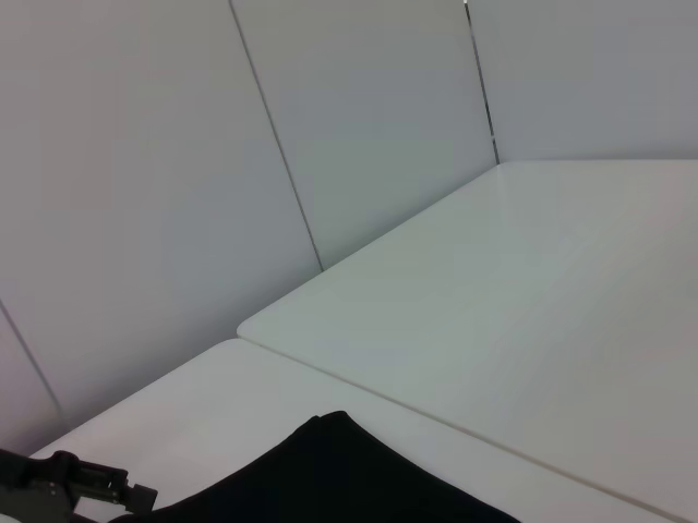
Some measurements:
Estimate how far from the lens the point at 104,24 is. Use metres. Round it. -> 0.74 m
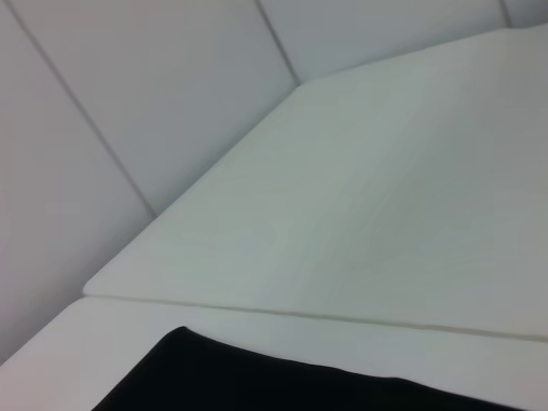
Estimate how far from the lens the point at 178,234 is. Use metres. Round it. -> 0.88 m
